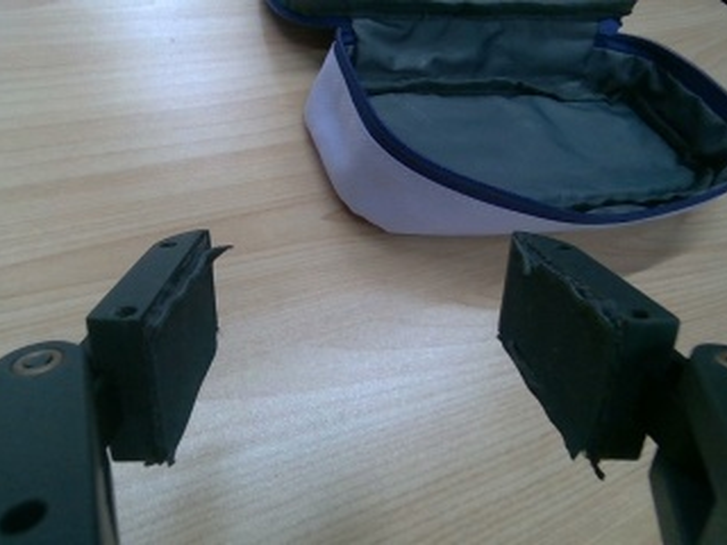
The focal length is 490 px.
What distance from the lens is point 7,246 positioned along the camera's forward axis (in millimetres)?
167

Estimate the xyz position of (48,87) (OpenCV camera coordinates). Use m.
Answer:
(-0.143, -0.084, 0.213)

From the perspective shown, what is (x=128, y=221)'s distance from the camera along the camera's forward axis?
18.6cm

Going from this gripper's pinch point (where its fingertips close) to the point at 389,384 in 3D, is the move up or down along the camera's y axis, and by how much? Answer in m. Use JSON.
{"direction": "down", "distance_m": 0.038}

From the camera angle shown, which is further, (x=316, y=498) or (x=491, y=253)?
(x=491, y=253)

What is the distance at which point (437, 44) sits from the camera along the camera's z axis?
0.273m

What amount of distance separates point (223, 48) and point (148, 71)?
0.147 ft

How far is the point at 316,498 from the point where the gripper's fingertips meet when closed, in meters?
0.079

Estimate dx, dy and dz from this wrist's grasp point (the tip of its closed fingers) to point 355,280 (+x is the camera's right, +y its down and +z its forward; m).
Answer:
(-0.006, 0.001, 0.086)

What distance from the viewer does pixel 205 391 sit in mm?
159

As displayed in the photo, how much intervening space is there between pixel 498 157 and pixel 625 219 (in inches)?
2.82

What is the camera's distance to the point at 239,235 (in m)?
0.196

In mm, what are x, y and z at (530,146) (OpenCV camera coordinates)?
(87, -66, 265)

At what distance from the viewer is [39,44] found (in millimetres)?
226

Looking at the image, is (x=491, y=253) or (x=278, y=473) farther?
(x=491, y=253)

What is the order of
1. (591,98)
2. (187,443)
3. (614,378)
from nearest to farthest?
(614,378) < (187,443) < (591,98)

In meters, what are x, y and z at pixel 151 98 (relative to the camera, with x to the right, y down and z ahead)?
(-0.100, -0.082, 0.225)

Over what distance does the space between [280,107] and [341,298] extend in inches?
4.39

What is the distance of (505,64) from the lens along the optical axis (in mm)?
290

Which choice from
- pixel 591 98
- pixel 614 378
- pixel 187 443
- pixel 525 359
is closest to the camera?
pixel 614 378

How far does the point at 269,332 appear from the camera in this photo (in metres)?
0.176

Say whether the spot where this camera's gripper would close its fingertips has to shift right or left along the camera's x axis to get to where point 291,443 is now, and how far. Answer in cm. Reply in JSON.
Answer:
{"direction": "left", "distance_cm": 2.5}

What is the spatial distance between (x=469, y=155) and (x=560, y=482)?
5.87 inches

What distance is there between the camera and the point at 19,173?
18.4cm

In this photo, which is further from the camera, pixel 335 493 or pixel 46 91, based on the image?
pixel 46 91

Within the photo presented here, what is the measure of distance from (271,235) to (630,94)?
0.809 feet

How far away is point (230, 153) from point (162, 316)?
15.8 centimetres
